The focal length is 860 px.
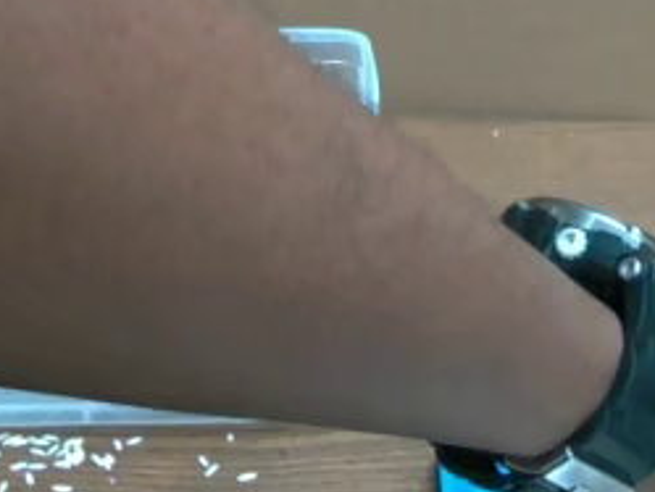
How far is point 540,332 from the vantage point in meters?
0.178

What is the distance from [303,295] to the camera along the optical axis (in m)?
0.149

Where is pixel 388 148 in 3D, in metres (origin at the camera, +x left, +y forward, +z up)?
(-0.012, 0.158, 0.018)

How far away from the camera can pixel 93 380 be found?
152 mm

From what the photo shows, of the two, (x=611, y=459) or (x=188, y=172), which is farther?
(x=611, y=459)

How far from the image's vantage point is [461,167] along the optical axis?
1.808 feet

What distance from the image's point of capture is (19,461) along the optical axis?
0.341 m

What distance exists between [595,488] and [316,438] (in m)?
0.164

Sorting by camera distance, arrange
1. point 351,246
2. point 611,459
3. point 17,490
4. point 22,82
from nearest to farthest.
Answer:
point 22,82
point 351,246
point 611,459
point 17,490

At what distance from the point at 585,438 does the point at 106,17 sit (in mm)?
135

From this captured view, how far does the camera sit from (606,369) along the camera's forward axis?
19.0 cm

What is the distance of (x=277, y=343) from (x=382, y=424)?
3.8 cm

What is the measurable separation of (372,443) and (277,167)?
226mm

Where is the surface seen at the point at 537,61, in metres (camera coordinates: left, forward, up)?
(-0.147, 0.581, 0.128)

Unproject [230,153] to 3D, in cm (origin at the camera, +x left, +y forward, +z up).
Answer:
(1.5, 13.7, 1.5)

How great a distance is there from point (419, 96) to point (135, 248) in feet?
1.605

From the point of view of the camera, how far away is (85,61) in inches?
4.87

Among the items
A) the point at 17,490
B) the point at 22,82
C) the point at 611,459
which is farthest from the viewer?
the point at 17,490

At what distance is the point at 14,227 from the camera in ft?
0.417

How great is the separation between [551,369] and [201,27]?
0.103 metres

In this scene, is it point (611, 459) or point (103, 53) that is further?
point (611, 459)

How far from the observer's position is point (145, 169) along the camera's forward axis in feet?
0.429
